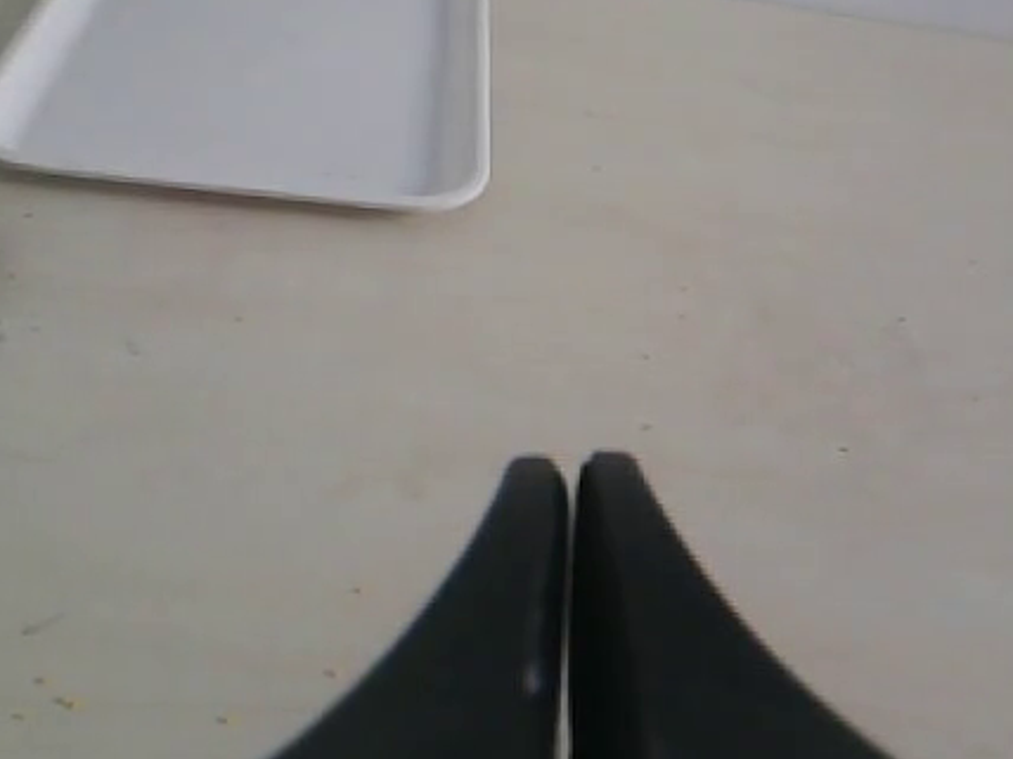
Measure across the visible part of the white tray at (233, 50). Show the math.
True span ≈ 19.5 cm
Edge pixels: (26, 25), (487, 77)
Span in the image = √((487 - 26)² + (77 - 25)²) = 464 px
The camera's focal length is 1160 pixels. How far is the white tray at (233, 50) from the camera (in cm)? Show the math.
Distance from the camera = focal length × true span / span in the image = 1160 × 19.5 / 464 = 48.8 cm
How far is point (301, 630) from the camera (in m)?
0.302
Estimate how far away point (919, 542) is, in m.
0.366
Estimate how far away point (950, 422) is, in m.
0.415
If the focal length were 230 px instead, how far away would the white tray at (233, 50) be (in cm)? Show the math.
Distance from the camera = focal length × true span / span in the image = 230 × 19.5 / 464 = 9.7 cm
